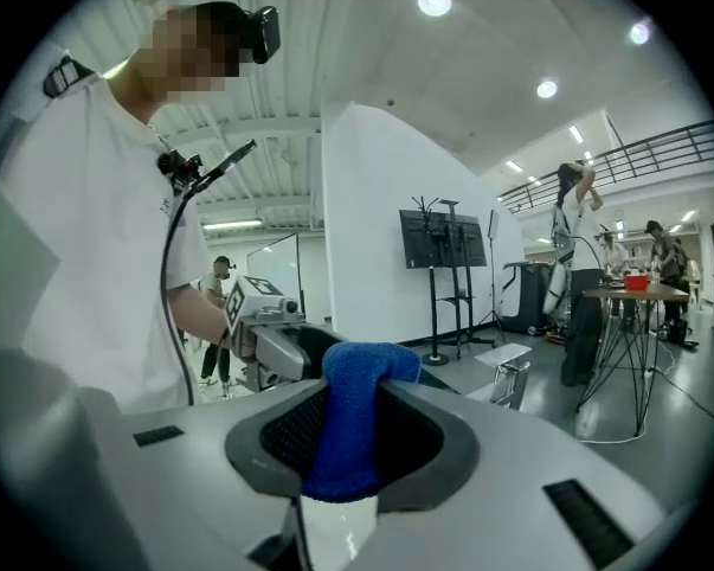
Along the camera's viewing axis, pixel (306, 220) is 389.6 cm out.
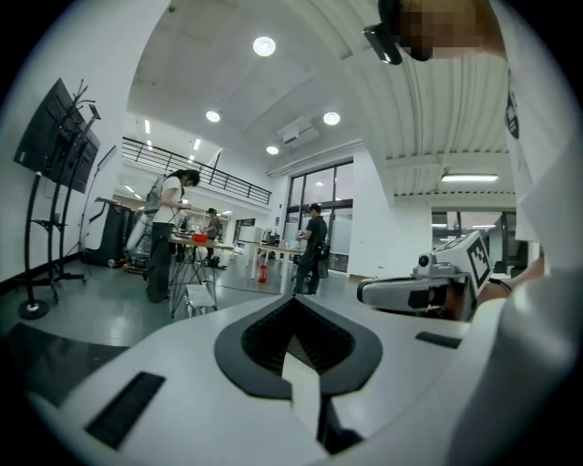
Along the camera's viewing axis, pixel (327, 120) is 358.4 cm out.
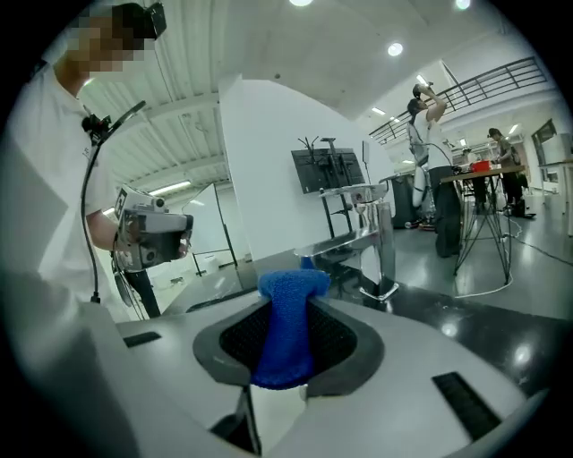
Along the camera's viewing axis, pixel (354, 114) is 460.2 cm out.
